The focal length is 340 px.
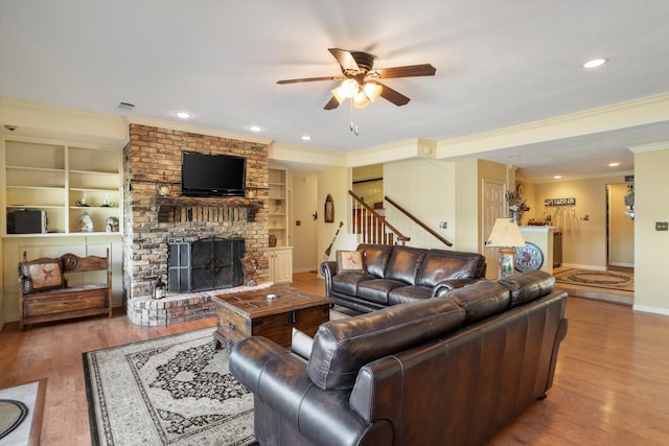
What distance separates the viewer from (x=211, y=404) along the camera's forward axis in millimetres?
2389

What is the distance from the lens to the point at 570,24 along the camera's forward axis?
2.22m

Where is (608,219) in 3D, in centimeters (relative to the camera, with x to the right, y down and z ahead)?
(711, -8, 870)

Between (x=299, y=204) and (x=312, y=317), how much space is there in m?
5.29

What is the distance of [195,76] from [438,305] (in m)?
2.86

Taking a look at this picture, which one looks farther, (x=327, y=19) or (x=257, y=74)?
(x=257, y=74)

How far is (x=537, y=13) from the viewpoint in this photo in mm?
2096

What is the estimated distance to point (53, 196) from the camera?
4.67 meters

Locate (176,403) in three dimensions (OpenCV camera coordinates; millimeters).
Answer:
(-1133, 1294, 2400)

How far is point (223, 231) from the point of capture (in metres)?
5.09

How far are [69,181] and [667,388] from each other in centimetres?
701

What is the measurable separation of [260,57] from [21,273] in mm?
3925

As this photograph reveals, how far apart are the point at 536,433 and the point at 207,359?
2.66m

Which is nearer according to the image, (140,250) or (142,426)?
(142,426)

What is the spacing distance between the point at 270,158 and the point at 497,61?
13.0ft

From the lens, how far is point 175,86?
3.27 metres

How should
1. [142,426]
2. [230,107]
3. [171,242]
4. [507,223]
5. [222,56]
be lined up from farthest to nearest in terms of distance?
[171,242] > [230,107] > [507,223] > [222,56] > [142,426]

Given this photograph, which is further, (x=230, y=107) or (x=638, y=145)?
(x=638, y=145)

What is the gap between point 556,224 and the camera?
9195 mm

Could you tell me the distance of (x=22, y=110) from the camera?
12.3 ft

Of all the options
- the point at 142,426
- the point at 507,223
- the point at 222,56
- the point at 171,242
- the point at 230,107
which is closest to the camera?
the point at 142,426

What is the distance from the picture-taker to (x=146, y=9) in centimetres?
205

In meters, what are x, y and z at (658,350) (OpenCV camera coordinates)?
(3.29, 1.30, 3.42)
